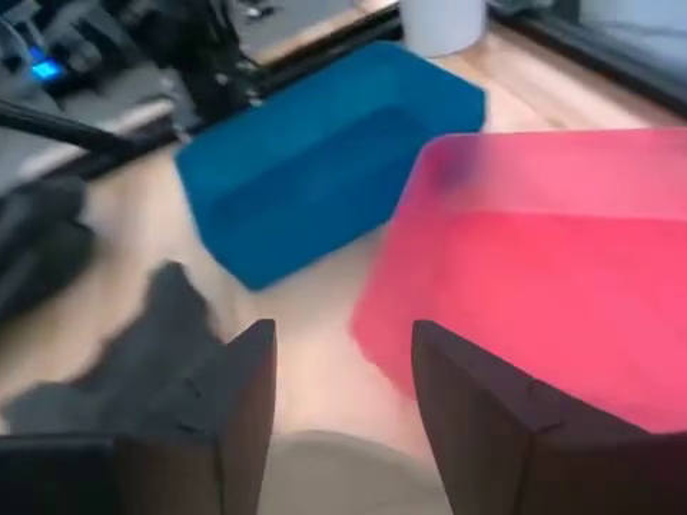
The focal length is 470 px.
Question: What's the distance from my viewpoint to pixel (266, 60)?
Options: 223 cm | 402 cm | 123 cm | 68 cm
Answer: 68 cm

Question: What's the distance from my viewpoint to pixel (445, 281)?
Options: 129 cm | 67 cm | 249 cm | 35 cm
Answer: 35 cm

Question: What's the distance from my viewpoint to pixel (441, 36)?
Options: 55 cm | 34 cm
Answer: 55 cm

